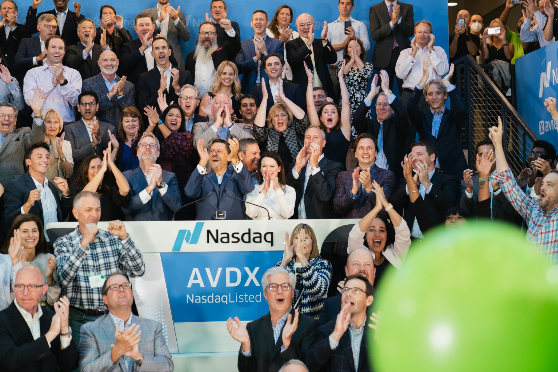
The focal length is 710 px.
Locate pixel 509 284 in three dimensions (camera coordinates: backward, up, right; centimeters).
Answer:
(-280, -39, 91)

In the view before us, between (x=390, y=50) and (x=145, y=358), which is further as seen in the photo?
(x=390, y=50)

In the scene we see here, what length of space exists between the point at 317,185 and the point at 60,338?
239cm

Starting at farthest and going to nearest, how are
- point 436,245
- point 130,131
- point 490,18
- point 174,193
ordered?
point 490,18 > point 130,131 > point 174,193 > point 436,245

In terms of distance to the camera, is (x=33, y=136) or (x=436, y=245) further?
(x=33, y=136)

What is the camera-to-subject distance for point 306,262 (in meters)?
5.10

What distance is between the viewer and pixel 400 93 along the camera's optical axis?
817 cm

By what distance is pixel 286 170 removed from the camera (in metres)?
6.57

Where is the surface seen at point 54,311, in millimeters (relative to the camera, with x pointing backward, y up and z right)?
(-4902, -863, -1546)

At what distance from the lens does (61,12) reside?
27.9 ft

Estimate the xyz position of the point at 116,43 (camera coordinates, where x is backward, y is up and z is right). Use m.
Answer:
(-8.23, 1.65, -1.87)

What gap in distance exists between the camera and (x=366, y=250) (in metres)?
5.09

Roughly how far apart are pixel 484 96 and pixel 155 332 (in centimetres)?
472

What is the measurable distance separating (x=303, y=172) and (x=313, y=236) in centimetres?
108

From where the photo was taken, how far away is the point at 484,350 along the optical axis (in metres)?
2.71

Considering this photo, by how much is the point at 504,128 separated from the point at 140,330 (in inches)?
185

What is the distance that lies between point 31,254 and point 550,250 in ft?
11.7

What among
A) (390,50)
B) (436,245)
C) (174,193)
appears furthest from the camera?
(390,50)

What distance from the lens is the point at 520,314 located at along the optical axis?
2.75 metres

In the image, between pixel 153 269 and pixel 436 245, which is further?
pixel 153 269

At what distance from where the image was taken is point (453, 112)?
6.98 m

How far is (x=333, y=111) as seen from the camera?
22.9ft

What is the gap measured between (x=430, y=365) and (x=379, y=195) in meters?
2.74
